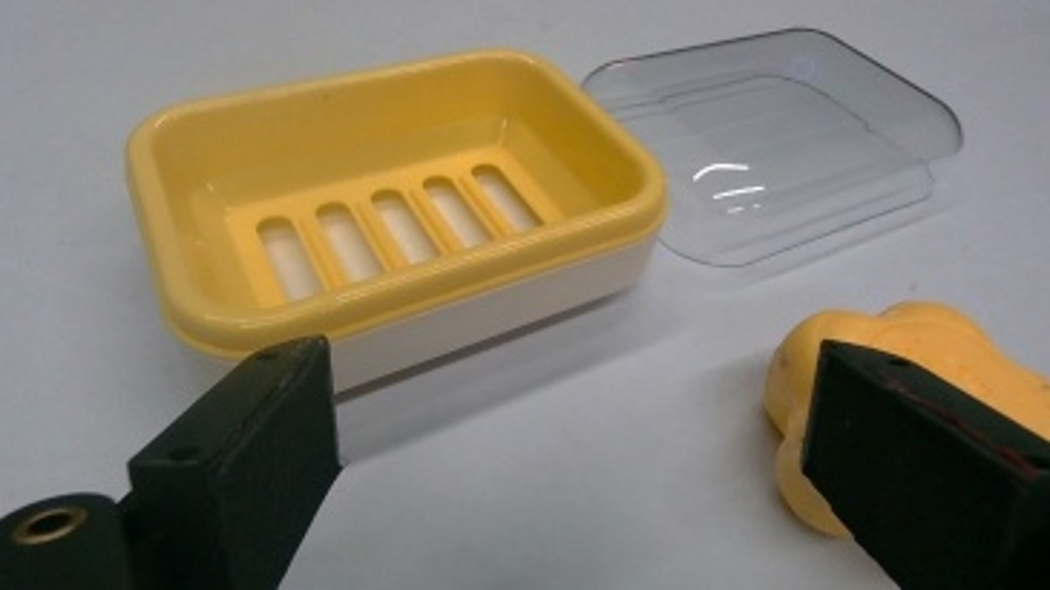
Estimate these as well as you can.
Should a planner that only sees the left half of the picture be able to grasp the yellow flower-shaped soap?
no
Poking the yellow flower-shaped soap so it moves away from the image's vertical centre line: left or right side?
left
